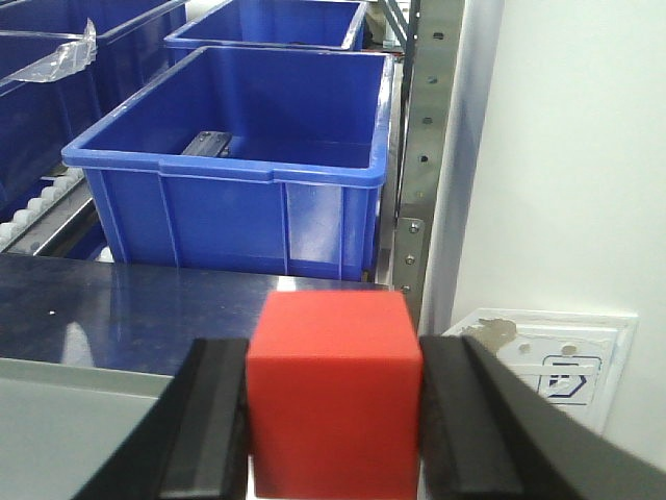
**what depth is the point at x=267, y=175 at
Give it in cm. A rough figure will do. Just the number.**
54

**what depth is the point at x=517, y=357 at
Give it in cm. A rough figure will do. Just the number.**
85

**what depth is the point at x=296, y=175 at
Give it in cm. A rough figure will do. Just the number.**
54

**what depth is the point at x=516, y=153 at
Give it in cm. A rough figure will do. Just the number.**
75

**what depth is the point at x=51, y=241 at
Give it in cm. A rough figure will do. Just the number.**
68

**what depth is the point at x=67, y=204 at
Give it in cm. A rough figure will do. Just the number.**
75

